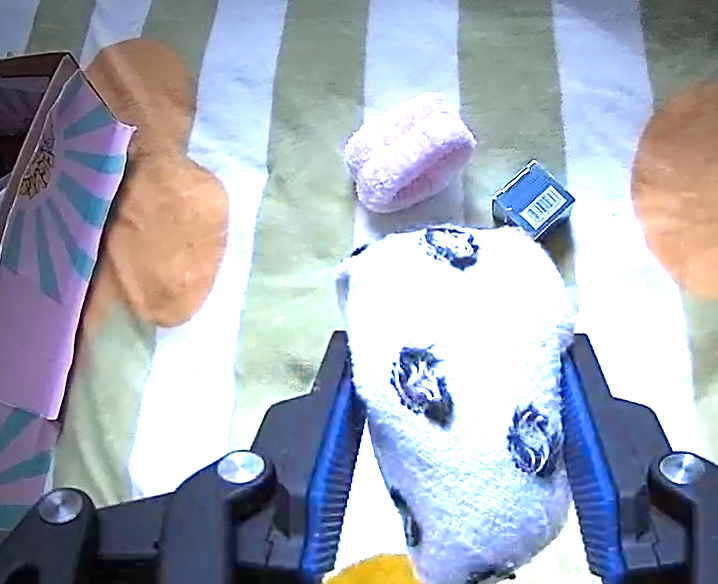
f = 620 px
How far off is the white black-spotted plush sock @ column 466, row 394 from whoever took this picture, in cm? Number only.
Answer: 10.5
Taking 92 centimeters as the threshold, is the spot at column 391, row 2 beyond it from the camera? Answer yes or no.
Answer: No.
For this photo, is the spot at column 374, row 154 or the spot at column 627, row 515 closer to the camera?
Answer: spot at column 627, row 515
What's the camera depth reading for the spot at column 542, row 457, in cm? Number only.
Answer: 10.4
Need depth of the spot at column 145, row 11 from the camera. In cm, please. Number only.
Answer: 48.1
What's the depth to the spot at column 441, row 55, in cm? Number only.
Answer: 41.0
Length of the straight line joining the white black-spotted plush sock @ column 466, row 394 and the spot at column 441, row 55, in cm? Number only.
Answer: 36.0
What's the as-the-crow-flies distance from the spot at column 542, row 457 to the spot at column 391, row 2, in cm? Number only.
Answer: 40.9
